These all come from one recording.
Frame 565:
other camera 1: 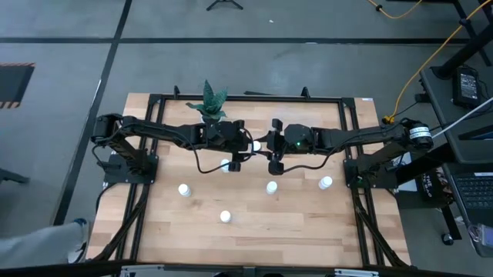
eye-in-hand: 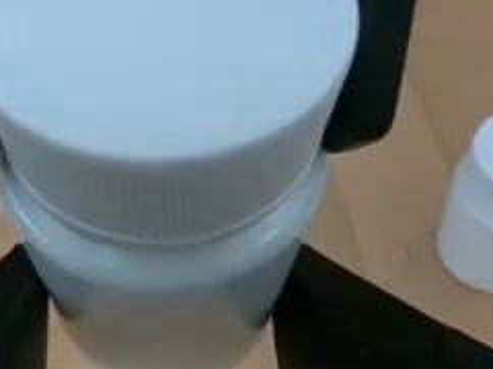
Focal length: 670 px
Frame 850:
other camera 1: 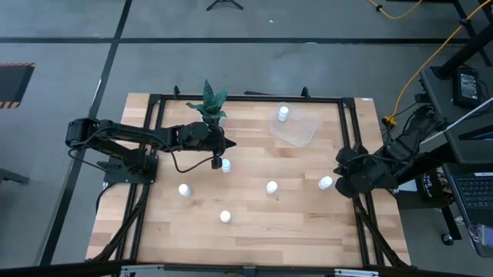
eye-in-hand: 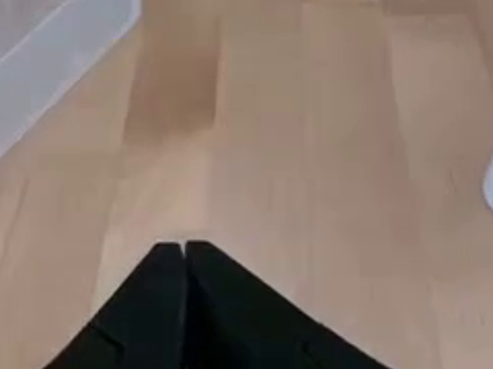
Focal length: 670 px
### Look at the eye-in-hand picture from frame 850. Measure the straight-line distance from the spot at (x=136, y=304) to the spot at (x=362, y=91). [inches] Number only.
11.8

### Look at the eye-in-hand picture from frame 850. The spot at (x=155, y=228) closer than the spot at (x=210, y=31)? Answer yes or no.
yes

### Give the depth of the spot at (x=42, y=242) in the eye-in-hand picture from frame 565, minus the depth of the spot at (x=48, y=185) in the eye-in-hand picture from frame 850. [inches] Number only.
-10.0

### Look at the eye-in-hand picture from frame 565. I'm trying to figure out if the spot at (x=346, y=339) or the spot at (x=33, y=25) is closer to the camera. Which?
spot at (x=33, y=25)

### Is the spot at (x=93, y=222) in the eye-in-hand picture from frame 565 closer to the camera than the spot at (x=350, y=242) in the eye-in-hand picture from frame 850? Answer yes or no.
yes

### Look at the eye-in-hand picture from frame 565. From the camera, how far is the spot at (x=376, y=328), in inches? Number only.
3.1

